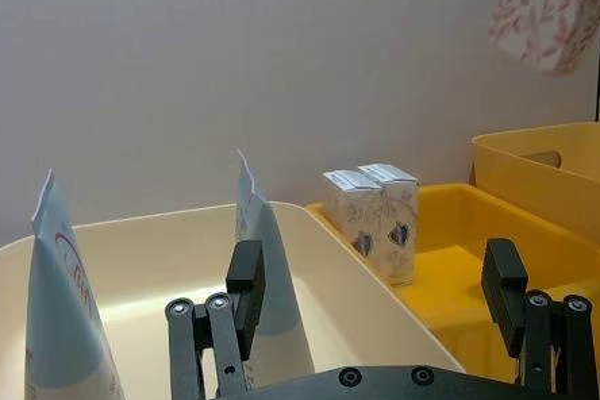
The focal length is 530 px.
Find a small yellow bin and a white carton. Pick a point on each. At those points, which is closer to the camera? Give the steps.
Small yellow bin: pixel (458, 216), depth ≈ 56.1 cm
White carton: pixel (392, 258), depth ≈ 47.2 cm
Compare the depths: 47.2 < 56.1
Answer: white carton
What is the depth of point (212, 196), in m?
0.485
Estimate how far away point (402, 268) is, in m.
0.478
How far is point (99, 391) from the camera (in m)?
0.203
